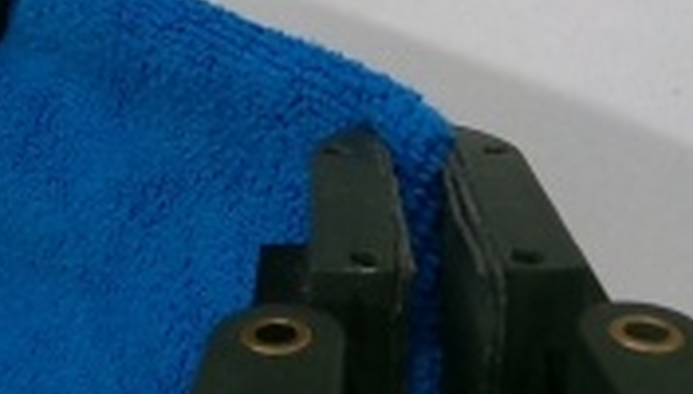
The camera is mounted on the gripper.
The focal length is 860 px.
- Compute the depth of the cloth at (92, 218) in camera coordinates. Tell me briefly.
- About 0.169 meters from the camera.
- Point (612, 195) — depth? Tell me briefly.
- Looks like 0.180 meters.
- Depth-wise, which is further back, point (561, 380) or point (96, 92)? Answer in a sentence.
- I think point (96, 92).
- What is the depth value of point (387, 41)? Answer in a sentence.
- I'd estimate 0.230 meters.
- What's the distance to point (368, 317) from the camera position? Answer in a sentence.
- Its depth is about 0.077 meters.
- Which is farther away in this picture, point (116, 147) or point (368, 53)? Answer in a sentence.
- That would be point (368, 53).
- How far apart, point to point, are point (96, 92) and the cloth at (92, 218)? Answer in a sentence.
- I'd say 0.025 meters.
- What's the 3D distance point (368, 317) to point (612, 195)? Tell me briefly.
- 0.117 meters
